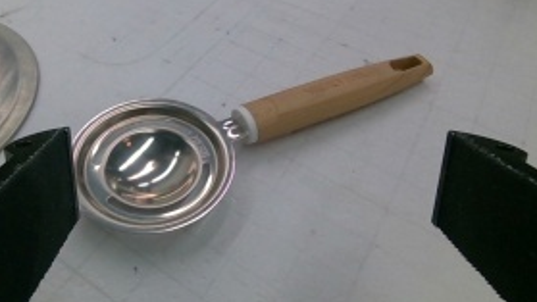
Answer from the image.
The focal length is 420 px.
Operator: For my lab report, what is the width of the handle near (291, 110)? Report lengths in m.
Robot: About 0.020 metres
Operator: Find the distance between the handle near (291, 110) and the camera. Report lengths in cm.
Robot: About 20.0 centimetres
